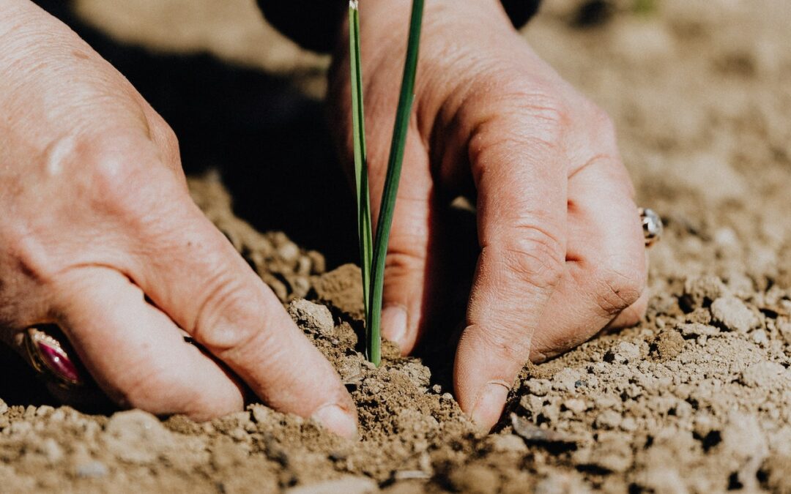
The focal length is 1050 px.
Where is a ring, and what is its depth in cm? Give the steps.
Position in the image: (52, 358)
Edge pixels: (26, 330), (78, 386)
Apparent size = √((78 - 26)² + (386 - 330)²) = 76 px
Physical size ≈ 1.9 cm
Depth = focal length · physical size / apparent size = 1050 · 1.9 / 76 = 26.2 cm
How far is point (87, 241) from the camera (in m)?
0.254
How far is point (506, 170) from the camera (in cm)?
29.6
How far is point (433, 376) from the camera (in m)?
0.299
